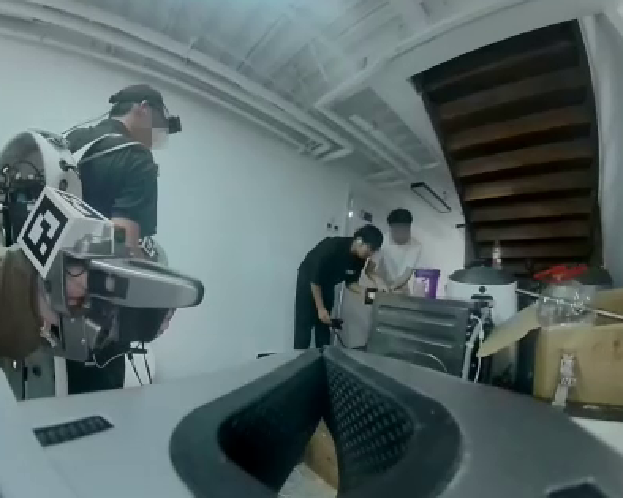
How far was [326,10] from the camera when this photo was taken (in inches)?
46.24

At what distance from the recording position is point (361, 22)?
1233 mm

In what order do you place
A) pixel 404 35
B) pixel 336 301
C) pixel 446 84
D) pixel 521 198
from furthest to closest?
1. pixel 336 301
2. pixel 521 198
3. pixel 446 84
4. pixel 404 35

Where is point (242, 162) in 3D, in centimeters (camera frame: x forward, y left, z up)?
(210.3, 64.9, 80.4)

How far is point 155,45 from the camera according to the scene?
116.1cm

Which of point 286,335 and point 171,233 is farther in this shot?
point 286,335

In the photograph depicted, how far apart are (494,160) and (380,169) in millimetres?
1709

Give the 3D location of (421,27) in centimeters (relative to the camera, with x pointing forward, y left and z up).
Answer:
(110.7, -71.6, 145.4)

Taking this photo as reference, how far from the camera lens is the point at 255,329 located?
2.176 m

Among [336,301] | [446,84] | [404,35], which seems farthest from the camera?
[336,301]

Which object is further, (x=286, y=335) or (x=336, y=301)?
(x=336, y=301)

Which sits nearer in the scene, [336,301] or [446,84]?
[446,84]

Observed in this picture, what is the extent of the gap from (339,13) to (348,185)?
201.7 centimetres

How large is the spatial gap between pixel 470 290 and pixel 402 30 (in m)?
1.927

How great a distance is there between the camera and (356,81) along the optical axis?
1478 millimetres

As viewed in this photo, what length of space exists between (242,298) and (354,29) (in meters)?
2.354

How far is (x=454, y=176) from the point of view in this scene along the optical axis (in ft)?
6.423

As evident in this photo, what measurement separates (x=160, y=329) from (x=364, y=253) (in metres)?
1.637

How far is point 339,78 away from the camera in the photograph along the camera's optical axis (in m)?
1.795

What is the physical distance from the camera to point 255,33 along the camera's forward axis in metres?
1.421

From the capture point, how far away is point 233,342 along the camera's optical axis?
2.033m

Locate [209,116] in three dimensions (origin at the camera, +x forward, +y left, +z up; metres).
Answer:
(1.878, 0.931, 1.178)

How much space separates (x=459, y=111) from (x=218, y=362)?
2.896 meters
